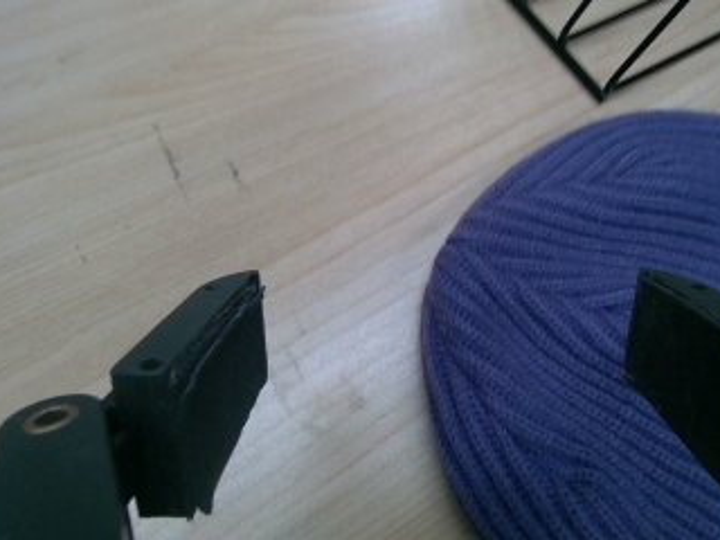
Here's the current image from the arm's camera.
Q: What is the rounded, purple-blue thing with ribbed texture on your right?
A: A knitted item, probably a beanie
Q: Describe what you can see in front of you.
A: A purple-blue ribbed knitted item, which looks like a beanie, lies on a pale wood-grain surface with a few dark scuff marks. The corner of something made of thin dark wire, like a rack or basket, shows at the top right. My two dark gripper jaws are open, one at the left and the other in front of the knitted item at the right.
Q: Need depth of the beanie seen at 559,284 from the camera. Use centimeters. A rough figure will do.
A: 16 centimetres
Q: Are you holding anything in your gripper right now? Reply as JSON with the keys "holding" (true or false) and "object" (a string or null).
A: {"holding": false, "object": null}
